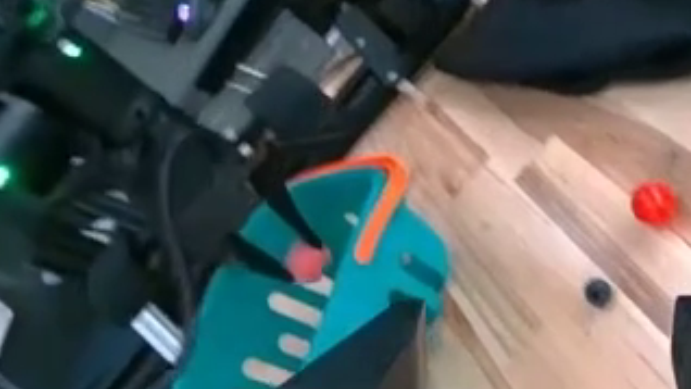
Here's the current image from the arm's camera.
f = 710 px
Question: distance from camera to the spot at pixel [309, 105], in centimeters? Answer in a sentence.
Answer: The spot at pixel [309, 105] is at a depth of 45.4 cm.

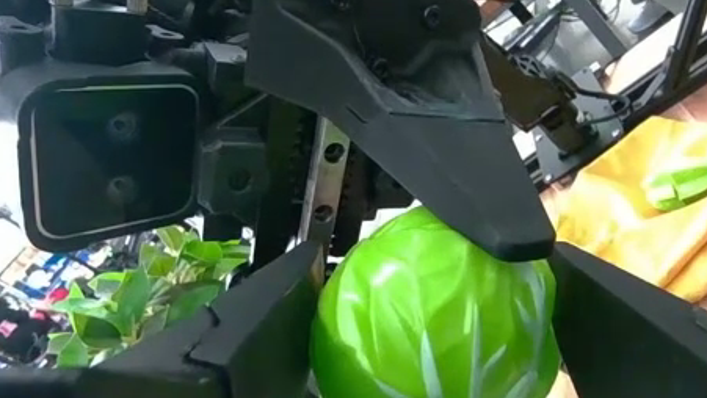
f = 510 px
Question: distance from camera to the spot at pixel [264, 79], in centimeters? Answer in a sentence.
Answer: The spot at pixel [264, 79] is at a depth of 12.5 cm.

